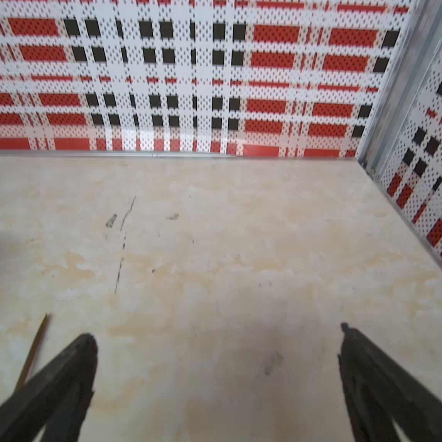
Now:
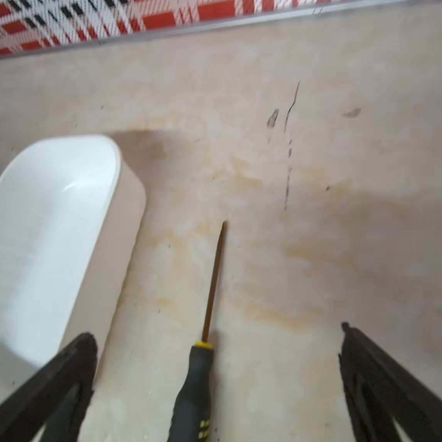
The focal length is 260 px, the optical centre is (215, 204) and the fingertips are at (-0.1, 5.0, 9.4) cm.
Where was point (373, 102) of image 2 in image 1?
[188, 210]
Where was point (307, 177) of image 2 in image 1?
[137, 264]
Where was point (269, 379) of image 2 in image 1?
out of view
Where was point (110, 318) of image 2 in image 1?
out of view
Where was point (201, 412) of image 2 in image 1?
out of view
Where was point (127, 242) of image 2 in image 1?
out of view
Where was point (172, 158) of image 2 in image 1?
out of view
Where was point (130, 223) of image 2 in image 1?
out of view
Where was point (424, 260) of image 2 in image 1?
[222, 316]
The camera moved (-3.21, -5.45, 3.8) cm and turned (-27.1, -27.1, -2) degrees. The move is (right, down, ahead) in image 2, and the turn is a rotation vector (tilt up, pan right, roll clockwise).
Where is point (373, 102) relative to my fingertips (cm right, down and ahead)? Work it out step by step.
In image 1: (188, 210)
Lens distortion: small
Corrected for the turn = (188, 210) rotated by (27.1, 27.1, 2) degrees = (325, 73)
Parallax in x = 325 - 373 = -48 px
Pixels from centre = 325 - 215 = 110 px
Depth = (focal length · move right - pixels from centre · move ahead) / parallax = (260 · (-3.21) - 110 · 3.8) / (-48) = (-834.6 - 418) / (-48) = -1252.6 / (-48) = 26.1 cm
Right of the camera ≈ 15.9 cm
Down from the camera ≈ -9.6 cm
From the fingertips = (right, down, depth) - fingertips = (15.9, -9.6, 26.1) - (-0.1, 5.0, 9.4) = (16.0, -14.6, 16.7) cm
Would the fingertips close on that exact spot? no
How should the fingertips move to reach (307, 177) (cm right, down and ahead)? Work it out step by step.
In image 1: (137, 264)
Lens distortion: small
Corrected for the turn = (137, 264) rotated by (27.1, 27.1, 2) degrees = (265, 136)
Parallax in x = 265 - 307 = -42 px
Pixels from centre = 265 - 215 = 50 px
Depth = (focal length · move right - pixels from centre · move ahead) / parallax = (260 · (-3.21) - 50 · 3.8) / (-42) = (-834.6 - 190) / (-42) = -1024.6 / (-42) = 24.4 cm
Right of the camera = (x - centre x) · depth / focal length = (307 - 215) · 24.4 / 260 = 8.6 cm
Down from the camera = (y - centre y) · depth / focal length = (177 - 204) · 24.4 / 260 = -2.5 cm
From the fingertips = (right, down, depth) - fingertips = (8.6, -2.5, 24.4) - (-0.1, 5.0, 9.4) = (8.7, -7.5, 15.0) cm
Would the fingertips close on that exact spot? no
